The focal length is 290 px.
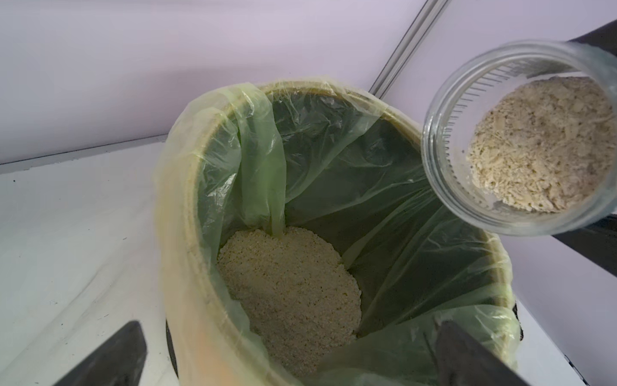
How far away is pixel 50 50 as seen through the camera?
0.984ft

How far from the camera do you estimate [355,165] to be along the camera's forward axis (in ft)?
0.973

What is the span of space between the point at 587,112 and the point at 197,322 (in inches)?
6.75

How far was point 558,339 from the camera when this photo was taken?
61.5 cm

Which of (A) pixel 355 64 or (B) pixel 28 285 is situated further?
(A) pixel 355 64

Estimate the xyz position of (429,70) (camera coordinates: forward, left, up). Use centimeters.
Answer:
(65.9, -27.4, 26.5)

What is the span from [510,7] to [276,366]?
660mm

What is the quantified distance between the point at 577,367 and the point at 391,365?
0.655 m

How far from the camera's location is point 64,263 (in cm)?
33.4

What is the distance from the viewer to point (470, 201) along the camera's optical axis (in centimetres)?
13.7

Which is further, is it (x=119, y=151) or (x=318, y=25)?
(x=318, y=25)

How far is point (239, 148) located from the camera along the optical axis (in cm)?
19.8

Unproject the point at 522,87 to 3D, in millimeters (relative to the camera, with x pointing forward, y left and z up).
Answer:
(122, -89, 42)

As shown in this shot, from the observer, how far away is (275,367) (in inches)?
5.00

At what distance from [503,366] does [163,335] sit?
358mm

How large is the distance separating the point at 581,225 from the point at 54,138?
532mm

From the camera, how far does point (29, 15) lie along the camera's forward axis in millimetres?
267

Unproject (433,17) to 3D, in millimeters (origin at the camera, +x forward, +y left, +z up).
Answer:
(608, -265, 350)

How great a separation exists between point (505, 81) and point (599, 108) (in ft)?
0.121

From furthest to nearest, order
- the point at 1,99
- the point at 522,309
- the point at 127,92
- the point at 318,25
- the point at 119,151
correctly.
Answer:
the point at 522,309 → the point at 318,25 → the point at 119,151 → the point at 127,92 → the point at 1,99

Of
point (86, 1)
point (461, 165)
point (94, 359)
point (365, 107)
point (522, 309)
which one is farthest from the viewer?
point (522, 309)

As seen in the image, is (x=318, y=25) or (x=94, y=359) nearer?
(x=94, y=359)

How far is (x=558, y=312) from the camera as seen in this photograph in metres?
0.598
